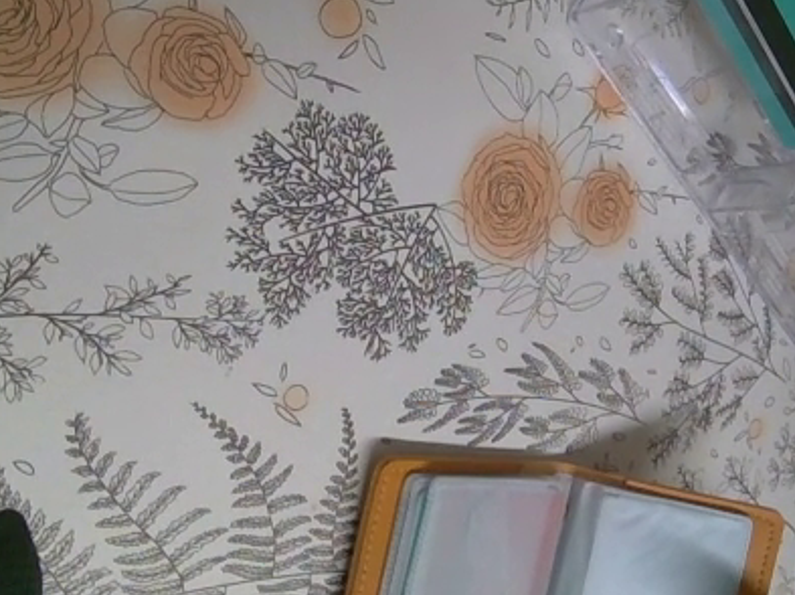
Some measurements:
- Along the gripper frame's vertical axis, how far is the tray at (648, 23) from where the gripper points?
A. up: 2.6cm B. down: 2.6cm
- A
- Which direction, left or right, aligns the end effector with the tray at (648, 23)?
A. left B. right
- B
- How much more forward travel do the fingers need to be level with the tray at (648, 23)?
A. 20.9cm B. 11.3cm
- A
